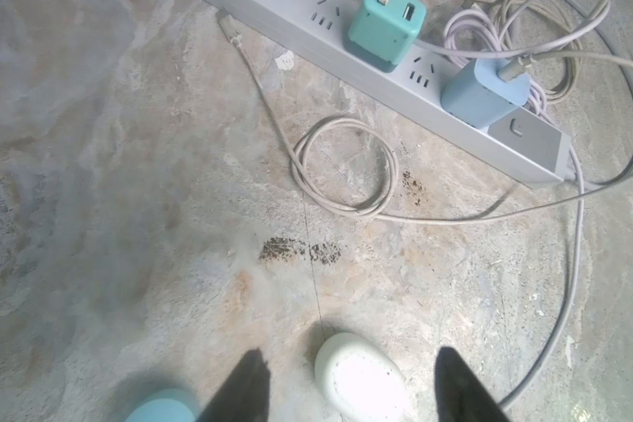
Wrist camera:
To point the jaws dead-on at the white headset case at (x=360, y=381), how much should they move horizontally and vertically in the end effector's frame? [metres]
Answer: Right 0.007 meters, down 0.101 meters
